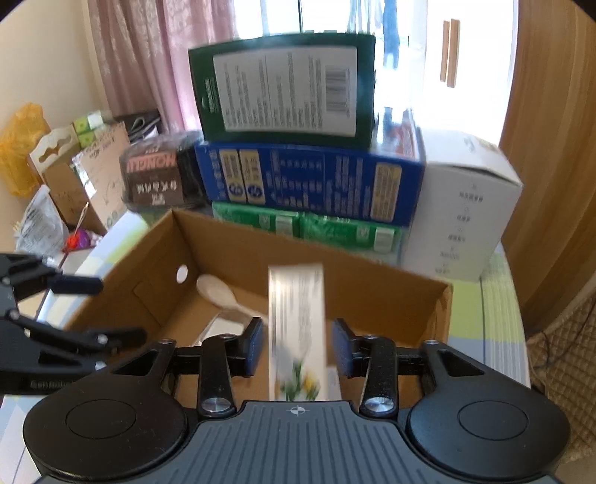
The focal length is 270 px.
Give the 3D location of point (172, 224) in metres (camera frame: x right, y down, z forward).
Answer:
(-0.158, -0.042, 0.330)

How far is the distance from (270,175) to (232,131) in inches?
2.79

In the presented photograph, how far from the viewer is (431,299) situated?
0.24m

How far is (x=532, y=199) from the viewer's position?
1.322ft

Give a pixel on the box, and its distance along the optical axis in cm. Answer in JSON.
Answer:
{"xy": [373, 276], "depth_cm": 25.5}

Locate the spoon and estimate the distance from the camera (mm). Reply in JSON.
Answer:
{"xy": [220, 290], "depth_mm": 373}

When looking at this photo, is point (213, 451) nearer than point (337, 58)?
Yes

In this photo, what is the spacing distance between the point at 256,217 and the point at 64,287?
259 mm

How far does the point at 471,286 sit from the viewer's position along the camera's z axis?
14.25 inches

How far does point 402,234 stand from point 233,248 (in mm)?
206

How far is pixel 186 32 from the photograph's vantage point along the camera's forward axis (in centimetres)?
95.7

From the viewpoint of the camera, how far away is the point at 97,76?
1219 mm

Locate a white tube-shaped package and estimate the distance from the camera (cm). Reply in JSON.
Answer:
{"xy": [297, 320], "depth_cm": 12.8}

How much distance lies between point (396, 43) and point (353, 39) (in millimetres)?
1613

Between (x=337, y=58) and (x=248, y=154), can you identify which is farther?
(x=248, y=154)

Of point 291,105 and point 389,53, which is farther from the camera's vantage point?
point 389,53

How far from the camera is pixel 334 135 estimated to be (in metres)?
0.27

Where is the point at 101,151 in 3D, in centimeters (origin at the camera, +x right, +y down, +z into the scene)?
(-83.3, -45.2, 90.9)

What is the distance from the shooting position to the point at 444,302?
0.21 metres

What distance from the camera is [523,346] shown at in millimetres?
280
